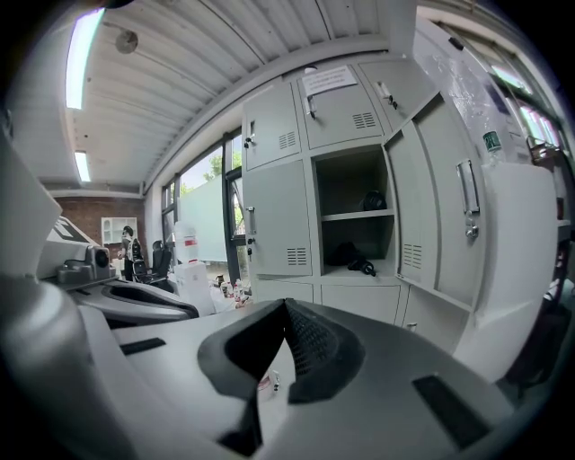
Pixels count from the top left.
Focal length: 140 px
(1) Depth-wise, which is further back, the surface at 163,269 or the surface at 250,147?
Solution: The surface at 163,269.
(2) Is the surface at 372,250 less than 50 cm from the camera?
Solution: No.
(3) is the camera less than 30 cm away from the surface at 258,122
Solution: No.
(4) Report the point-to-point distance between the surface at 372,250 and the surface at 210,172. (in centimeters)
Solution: 224 cm.
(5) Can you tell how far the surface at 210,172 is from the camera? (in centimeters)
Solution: 182 cm.
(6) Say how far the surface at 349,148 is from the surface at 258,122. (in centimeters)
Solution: 44 cm.
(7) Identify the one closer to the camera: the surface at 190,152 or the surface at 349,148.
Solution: The surface at 349,148.
